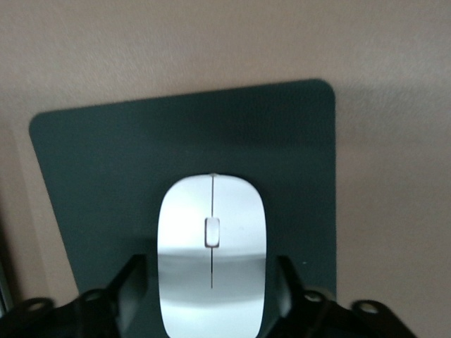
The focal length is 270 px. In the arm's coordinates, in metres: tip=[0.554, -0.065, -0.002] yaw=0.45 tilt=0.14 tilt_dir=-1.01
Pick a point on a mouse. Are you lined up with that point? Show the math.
Mouse: pixel (212, 221)
Going straight down, the gripper lands at: (210, 275)
Offset right in the picture ≈ 0.003 m
Offset up in the picture ≈ 0.041 m
Picture right, in the arm's axes = (cos(yaw), sin(yaw)) = (cos(0.45), sin(0.45)) = (0.900, 0.435)
Picture up, in the arm's axes = (-sin(yaw), cos(yaw)) = (-0.435, 0.900)
Move = offset right × picture right + offset up × picture up = 0.003 × (0.900, 0.435) + 0.041 × (-0.435, 0.900) = (-0.015, 0.038) m
Target = tip + move = (0.554, -0.065) + (-0.015, 0.038) = (0.539, -0.027) m
Length of the move = √((-0.015)² + 0.038²) = 0.041 m
Lined up (within 0.02 m)? 0.041 ≥ 0.02, so no
